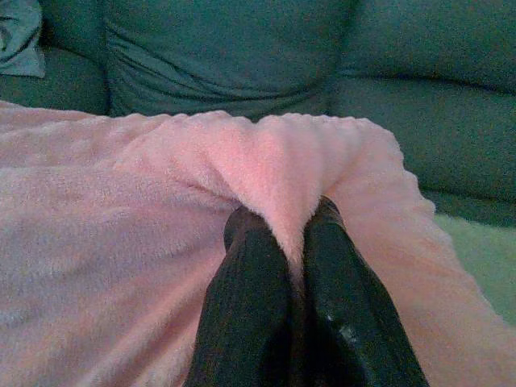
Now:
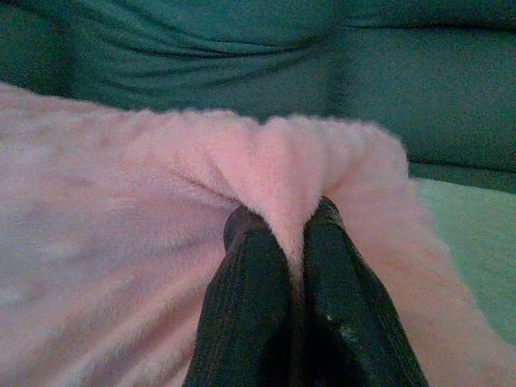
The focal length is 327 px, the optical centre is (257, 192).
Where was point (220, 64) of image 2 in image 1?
[235, 105]
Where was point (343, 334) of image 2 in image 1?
on the gripper
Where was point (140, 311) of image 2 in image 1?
moved
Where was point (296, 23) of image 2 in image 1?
[296, 75]
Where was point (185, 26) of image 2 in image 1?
[208, 76]
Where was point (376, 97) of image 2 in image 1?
hidden
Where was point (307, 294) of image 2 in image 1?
on the gripper
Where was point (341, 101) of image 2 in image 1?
hidden
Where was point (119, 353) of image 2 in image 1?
moved
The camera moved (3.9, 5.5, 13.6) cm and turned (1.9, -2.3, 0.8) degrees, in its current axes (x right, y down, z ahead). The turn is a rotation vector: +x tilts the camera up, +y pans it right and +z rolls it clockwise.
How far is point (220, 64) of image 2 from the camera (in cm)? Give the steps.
Same point in image 1: (235, 105)
Lens distortion: small
With the camera's turn undone = (235, 105) rotated by (-1.9, 2.3, -0.8) degrees = (247, 117)
Disparity in y = 117 - 64 = 53 px
Pixels from centre = 117 - 192 = -75 px
Depth = (focal length * move down - pixels from centre * move ahead) / disparity = (327 * 5.5 - (-75) * 13.6) / 53 = (1798.5 - (-1020)) / 53 = 2818.5 / 53 = 53.2 cm
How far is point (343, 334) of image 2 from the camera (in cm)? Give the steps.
Same point in image 1: it moves with the camera, so can't triangulate
Depth by eye ≈ 5.6 cm
